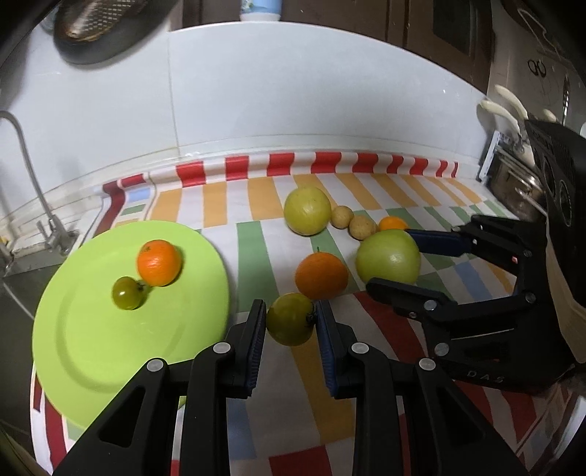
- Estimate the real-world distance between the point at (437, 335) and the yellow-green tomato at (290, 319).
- It's about 7.6cm.
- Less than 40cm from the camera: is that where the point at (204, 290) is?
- Yes.
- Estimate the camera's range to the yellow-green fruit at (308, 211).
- About 21.3cm.
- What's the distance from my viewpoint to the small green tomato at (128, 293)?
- The camera is 14.3cm from the small green tomato at (128, 293).
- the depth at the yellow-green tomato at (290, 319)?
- Around 10.9cm.
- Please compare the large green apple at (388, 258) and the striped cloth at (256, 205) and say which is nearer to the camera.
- The large green apple is nearer.
